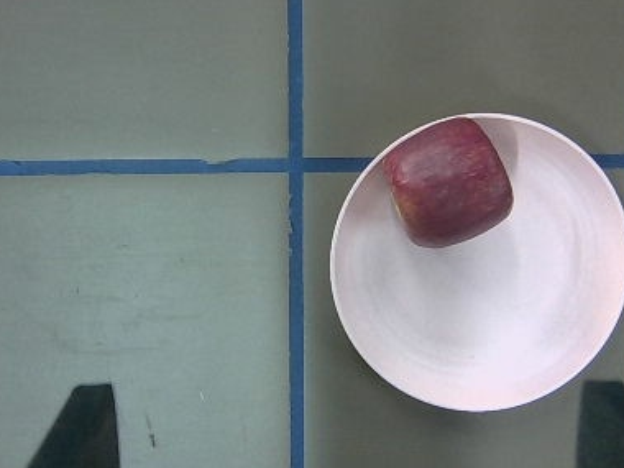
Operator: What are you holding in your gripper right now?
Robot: Nothing
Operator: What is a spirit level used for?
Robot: A spirit level is used to check whether a surface is perfectly horizontal or vertical.
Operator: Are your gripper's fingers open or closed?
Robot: Open
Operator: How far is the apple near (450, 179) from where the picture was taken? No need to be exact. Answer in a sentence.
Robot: Seen from the camera, the apple near (450, 179) lies at a depth of 45 cm.
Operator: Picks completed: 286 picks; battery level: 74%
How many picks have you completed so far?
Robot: I have completed 286 picks so far.
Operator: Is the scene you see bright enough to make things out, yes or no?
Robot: Yes
